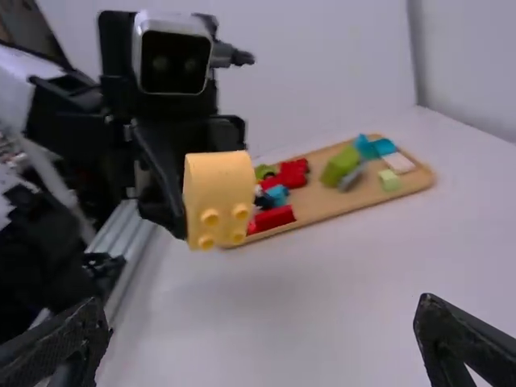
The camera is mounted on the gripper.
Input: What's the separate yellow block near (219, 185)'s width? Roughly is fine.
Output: 35 millimetres
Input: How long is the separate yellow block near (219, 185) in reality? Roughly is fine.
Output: 49 millimetres
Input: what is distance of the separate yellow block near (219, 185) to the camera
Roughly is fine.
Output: 151 millimetres
